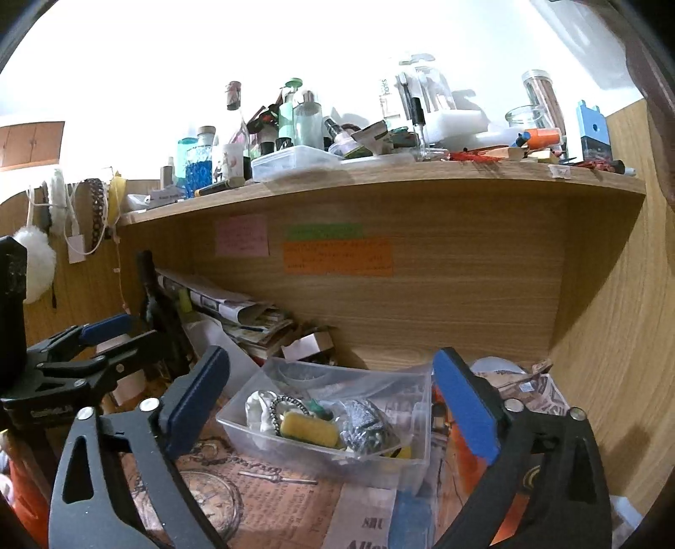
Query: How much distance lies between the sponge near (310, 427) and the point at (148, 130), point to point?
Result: ~85.0 centimeters
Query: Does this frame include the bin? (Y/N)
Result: Y
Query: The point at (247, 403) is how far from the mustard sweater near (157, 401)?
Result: The camera can't see the mustard sweater from here.
